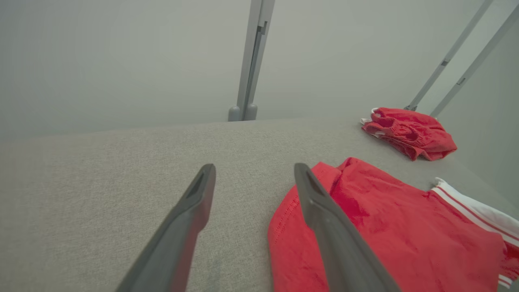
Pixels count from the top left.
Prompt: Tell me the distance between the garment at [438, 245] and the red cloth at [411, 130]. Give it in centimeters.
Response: 24.3 cm.

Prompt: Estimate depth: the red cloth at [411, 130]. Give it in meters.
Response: 0.399 m.

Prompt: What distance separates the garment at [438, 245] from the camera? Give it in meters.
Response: 0.230 m.

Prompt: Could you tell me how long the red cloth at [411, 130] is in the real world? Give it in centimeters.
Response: 18.6 cm.

